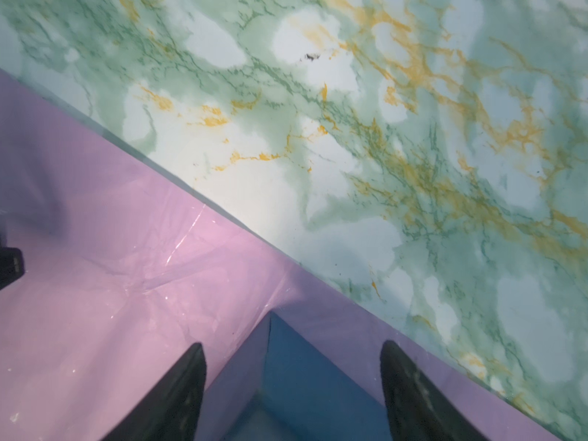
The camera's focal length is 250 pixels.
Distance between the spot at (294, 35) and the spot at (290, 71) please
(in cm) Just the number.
2.1
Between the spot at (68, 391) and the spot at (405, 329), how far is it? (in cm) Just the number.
21.7
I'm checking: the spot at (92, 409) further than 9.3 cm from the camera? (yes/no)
yes
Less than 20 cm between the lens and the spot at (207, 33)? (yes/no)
yes
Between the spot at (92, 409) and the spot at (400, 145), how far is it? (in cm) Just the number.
25.0
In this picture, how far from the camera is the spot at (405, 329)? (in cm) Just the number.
16.7
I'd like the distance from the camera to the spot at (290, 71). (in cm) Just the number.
15.2
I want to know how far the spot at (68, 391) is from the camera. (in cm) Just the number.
15.5
